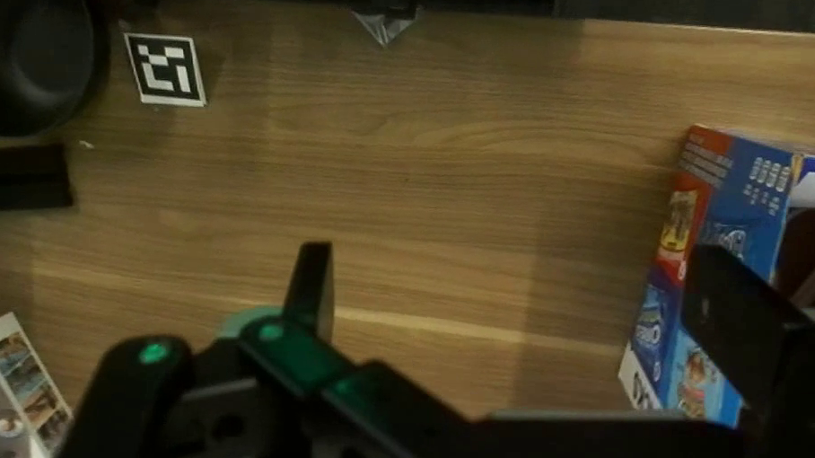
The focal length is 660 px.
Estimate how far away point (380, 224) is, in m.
0.619
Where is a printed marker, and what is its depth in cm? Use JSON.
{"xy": [163, 69], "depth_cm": 61.2}
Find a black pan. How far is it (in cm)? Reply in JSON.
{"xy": [11, 47], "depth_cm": 64.5}
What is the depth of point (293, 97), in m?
0.609
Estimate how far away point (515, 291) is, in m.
0.607
